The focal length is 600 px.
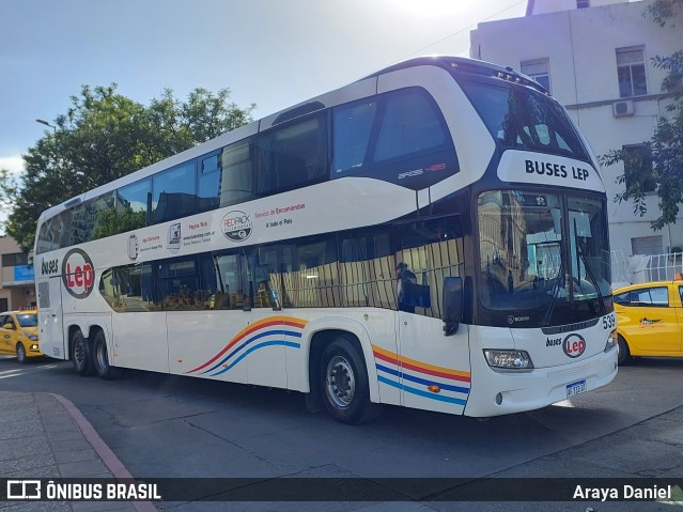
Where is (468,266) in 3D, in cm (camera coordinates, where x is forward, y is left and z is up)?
(617, -130, -11)

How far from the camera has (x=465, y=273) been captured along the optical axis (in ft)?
20.3

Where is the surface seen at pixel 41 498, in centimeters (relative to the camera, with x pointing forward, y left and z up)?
(531, 265, -214)

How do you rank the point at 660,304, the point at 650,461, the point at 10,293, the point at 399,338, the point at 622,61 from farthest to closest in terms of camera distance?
the point at 10,293 > the point at 622,61 > the point at 660,304 > the point at 399,338 > the point at 650,461

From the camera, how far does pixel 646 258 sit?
17492 mm

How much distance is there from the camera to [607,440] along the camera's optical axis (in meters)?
6.46

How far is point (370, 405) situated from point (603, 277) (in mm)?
3225

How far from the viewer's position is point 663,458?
5.76m

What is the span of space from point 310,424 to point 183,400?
3.41 m

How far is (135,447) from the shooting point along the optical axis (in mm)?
7326

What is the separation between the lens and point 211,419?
8.75 metres

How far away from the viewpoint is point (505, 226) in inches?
247

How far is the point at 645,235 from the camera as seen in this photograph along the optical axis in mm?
19258

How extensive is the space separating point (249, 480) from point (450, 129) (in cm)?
410

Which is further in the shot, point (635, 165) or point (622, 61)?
point (622, 61)

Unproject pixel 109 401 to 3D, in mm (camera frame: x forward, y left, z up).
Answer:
(10817, 4166, -2611)

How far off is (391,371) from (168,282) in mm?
5620

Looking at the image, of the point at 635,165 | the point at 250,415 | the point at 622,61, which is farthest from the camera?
the point at 622,61

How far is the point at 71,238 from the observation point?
14.7 m

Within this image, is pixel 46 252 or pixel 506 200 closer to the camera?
pixel 506 200

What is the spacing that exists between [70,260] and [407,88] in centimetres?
1082

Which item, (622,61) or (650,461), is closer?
(650,461)

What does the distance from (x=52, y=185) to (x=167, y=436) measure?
17.2m
